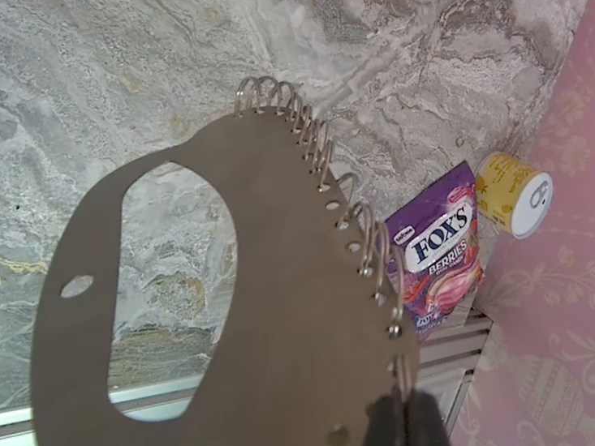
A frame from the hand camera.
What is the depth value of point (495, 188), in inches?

22.7

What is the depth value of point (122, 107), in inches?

14.0

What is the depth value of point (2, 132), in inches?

13.0

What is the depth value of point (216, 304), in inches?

18.5

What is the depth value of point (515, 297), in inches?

29.3

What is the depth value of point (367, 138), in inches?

18.9

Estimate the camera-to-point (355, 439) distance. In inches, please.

4.5

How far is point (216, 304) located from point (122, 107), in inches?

6.8

